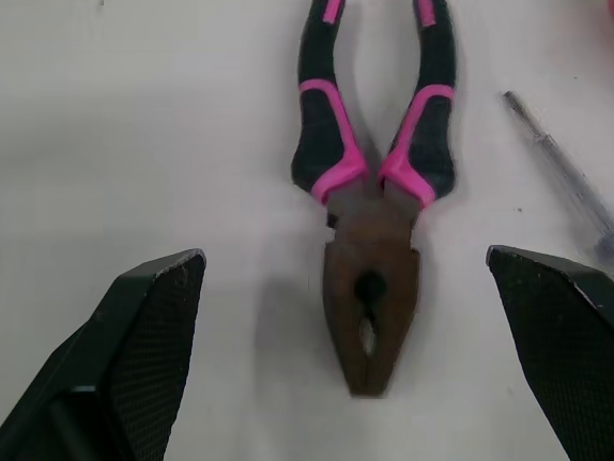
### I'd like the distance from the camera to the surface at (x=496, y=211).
5.3 inches.

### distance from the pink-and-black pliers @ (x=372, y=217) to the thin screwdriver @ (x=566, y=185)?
2.7 inches.

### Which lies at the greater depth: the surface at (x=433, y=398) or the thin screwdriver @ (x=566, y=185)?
The thin screwdriver @ (x=566, y=185).

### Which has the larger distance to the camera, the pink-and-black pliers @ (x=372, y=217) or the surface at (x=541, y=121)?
The surface at (x=541, y=121).

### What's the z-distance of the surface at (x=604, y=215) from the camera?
5.1 inches.

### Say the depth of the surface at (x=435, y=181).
5.0 inches.

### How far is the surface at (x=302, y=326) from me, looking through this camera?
4.7 inches.

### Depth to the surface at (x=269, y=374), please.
4.5 inches.

